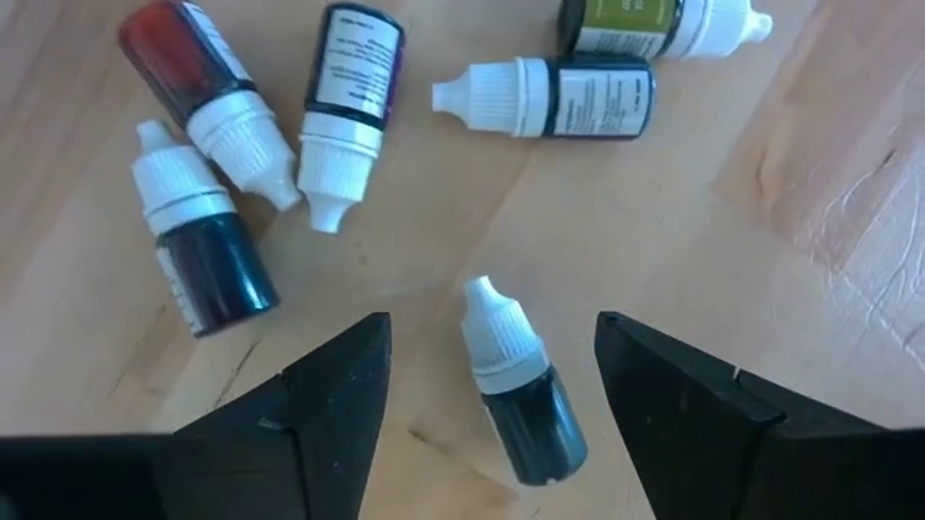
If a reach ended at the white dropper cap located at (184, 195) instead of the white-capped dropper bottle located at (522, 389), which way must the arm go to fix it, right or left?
Right

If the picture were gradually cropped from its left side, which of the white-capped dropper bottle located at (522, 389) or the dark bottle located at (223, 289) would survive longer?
The white-capped dropper bottle

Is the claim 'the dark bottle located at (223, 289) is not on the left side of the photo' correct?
No

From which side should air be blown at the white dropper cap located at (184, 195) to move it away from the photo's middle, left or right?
Right

